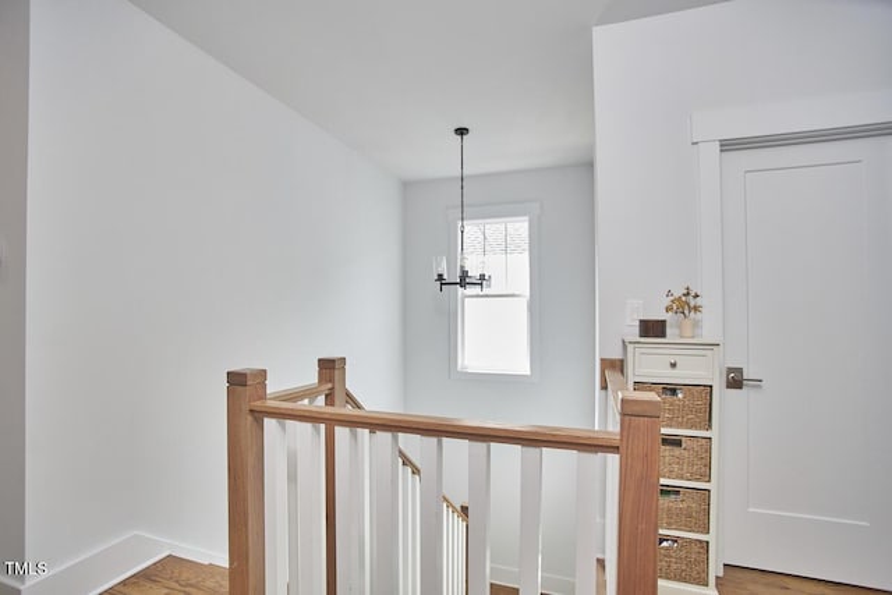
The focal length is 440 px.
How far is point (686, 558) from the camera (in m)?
1.739
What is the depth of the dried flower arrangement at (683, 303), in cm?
197.8
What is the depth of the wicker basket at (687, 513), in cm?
174.4
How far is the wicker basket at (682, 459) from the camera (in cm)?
175.4
